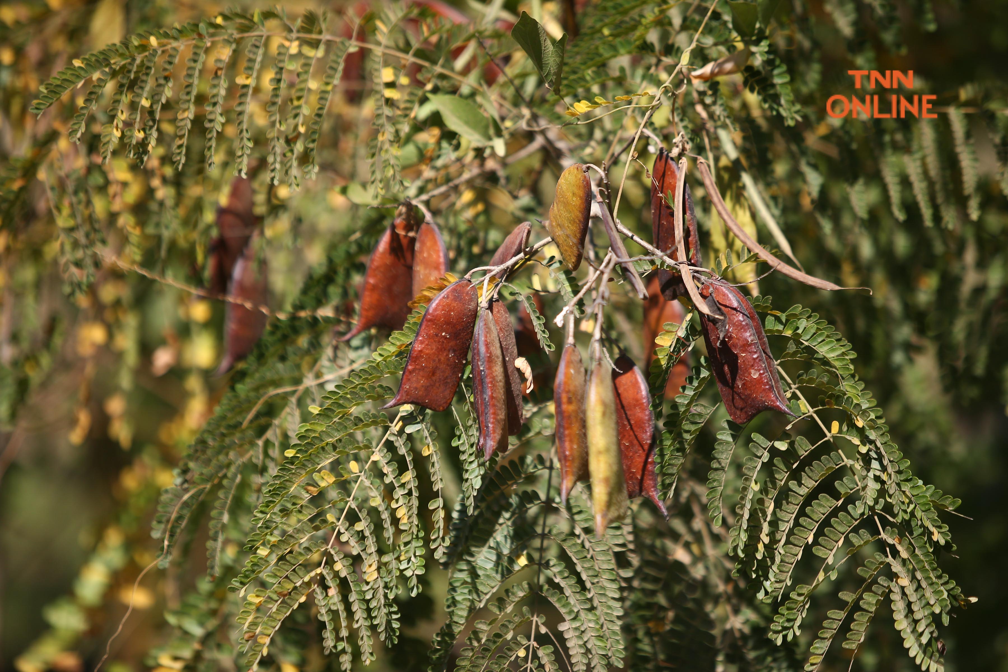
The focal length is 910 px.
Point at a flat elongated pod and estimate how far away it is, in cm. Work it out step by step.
Position in the image: (603, 446)
Opposite edges: (597, 348), (603, 535)
Apparent span = sqrt((603 - 597)**2 + (535 - 348)**2) = 187 px
Real span ~ 7.9 cm
Depth = focal length * real span / apparent span = 910 * 7.9 / 187 = 38.4 cm
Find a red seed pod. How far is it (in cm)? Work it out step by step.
Position in the image: (635, 431)
Opposite edges: (623, 355), (661, 514)
Apparent span = sqrt((661 - 623)**2 + (514 - 355)**2) = 163 px
Real span ~ 7.8 cm
Depth = focal length * real span / apparent span = 910 * 7.8 / 163 = 43.5 cm
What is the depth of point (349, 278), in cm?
63.8
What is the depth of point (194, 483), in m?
0.57
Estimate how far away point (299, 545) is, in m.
0.49
